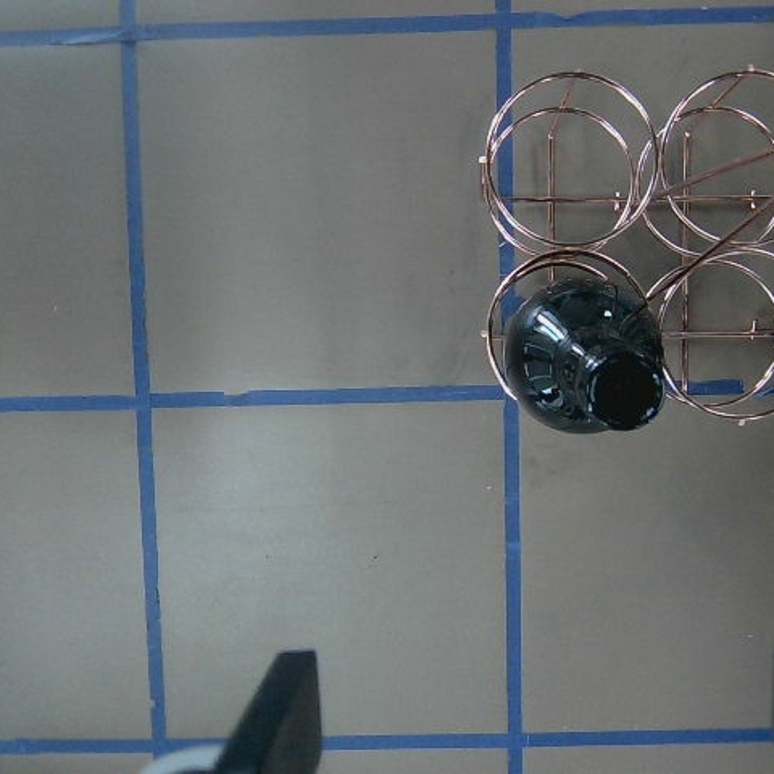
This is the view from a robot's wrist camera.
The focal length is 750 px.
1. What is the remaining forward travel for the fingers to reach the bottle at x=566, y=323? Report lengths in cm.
16.8 cm.
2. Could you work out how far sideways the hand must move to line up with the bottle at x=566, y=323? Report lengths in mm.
22 mm right.
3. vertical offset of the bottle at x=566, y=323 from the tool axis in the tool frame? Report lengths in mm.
71 mm up.
